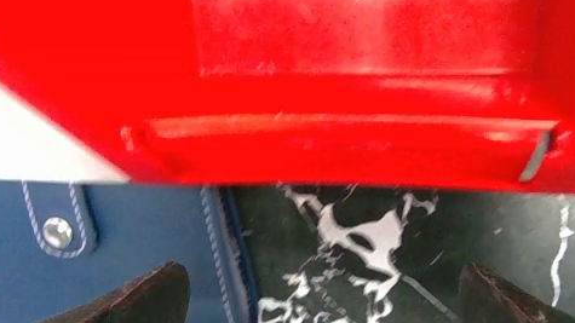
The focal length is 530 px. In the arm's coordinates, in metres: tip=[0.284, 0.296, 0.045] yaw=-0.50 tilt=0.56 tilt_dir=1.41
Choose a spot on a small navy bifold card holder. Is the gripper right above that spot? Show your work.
Small navy bifold card holder: at (45, 243)
Where the gripper would land: (340, 236)
Offset right in the image ≈ -0.093 m
Offset up in the image ≈ 0.001 m
Image right, in the arm's axes = (cos(yaw), sin(yaw)) = (cos(-0.50), sin(-0.50)) = (0.878, -0.479)
Image up, in the arm's axes = (-sin(yaw), cos(yaw)) = (0.479, 0.878)
Move = offset right × image right + offset up × image up = -0.093 × (0.878, -0.479) + 0.001 × (0.479, 0.878) = (-0.081, 0.045) m
Target = tip + move = (0.284, 0.296) + (-0.081, 0.045) = (0.203, 0.341) m
Length of the move = √((-0.081)² + 0.045²) = 0.093 m
Lined up (within 0.02 m)? 0.093 ≥ 0.02, so no
